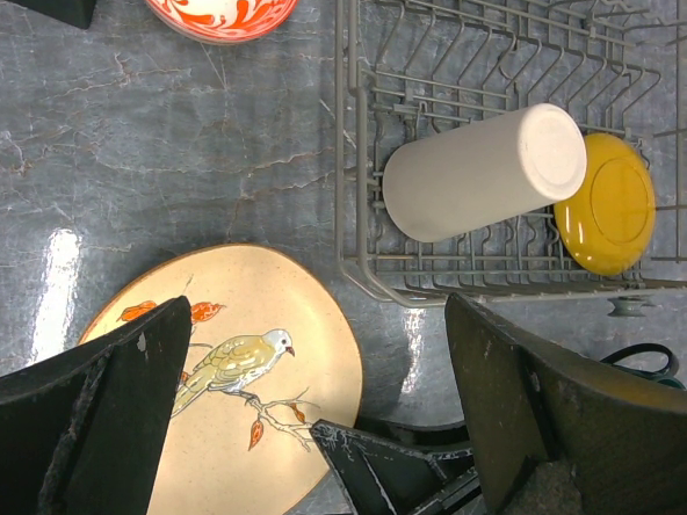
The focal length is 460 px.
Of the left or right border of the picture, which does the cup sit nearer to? right
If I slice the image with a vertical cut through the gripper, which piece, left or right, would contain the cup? right
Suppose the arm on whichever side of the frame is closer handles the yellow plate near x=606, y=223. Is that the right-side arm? yes
